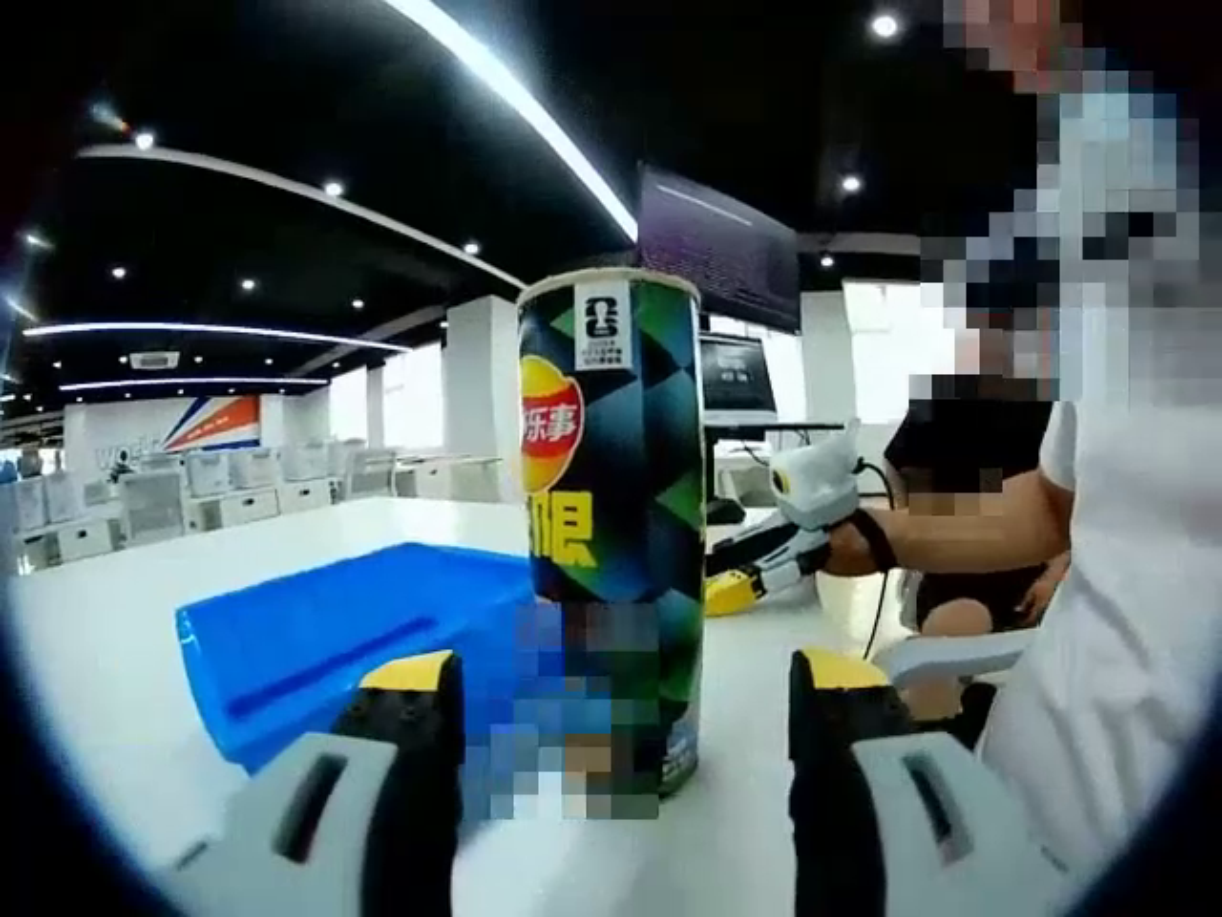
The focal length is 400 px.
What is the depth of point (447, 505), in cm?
95.1
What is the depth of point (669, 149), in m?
2.176
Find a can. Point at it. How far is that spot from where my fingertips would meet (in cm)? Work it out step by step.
Where the fingertips would meet: pixel (616, 621), depth ≈ 12.4 cm
Can: pixel (608, 352), depth ≈ 11.2 cm
Ahead = object depth - fingertip depth = 11.2 - 12.4 = -1.2 cm
Right of the fingertips ≈ -0.2 cm
Down from the fingertips ≈ -8.3 cm
Total distance = sqrt(ahead^2 + right^2 + down^2) = sqrt((-1.2)^2 + (-0.2)^2 + (-8.3)^2) = 8.4 cm
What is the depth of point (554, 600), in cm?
12.3
